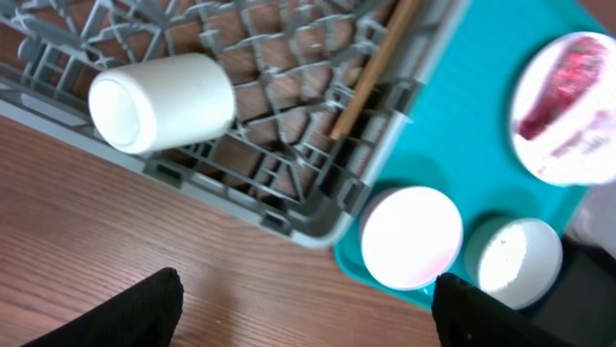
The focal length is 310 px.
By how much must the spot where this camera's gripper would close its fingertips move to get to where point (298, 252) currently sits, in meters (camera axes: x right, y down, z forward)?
(-0.011, 0.060, 0.282)

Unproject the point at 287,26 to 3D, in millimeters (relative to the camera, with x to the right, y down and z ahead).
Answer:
(-21, -144, 305)

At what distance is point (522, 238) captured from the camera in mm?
426

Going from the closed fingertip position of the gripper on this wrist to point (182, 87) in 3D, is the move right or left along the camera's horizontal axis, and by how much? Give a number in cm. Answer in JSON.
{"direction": "left", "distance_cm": 9.1}

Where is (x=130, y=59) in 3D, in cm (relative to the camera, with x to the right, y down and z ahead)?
(-16.7, -10.7, 29.0)

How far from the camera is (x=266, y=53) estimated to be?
32.1cm

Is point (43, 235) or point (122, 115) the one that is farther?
point (43, 235)

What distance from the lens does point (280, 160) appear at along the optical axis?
1.099 ft

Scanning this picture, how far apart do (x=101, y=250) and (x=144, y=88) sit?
0.715 feet

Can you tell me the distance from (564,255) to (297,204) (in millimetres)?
387

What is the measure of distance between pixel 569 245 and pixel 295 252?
390 mm

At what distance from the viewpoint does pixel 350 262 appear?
388 mm

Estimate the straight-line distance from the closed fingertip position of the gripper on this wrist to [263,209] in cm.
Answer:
17.6

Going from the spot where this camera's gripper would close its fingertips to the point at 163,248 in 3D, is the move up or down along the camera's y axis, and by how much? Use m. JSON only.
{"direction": "down", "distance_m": 0.048}

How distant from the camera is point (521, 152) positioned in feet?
1.30

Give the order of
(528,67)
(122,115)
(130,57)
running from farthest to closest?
(528,67)
(130,57)
(122,115)

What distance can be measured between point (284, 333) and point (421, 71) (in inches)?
13.40

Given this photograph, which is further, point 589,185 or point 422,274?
point 589,185

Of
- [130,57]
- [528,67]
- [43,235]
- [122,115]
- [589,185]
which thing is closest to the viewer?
[122,115]

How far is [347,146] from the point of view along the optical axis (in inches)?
12.51

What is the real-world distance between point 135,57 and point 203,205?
16.0 cm

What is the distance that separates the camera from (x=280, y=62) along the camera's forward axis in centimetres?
32.6

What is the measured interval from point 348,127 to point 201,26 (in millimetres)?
176

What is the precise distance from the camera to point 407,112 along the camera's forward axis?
10.17 inches

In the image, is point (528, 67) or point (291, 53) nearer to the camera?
point (291, 53)

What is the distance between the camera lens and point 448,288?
0.09 m

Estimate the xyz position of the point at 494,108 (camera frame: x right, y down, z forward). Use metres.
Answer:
(0.232, -0.082, 0.390)
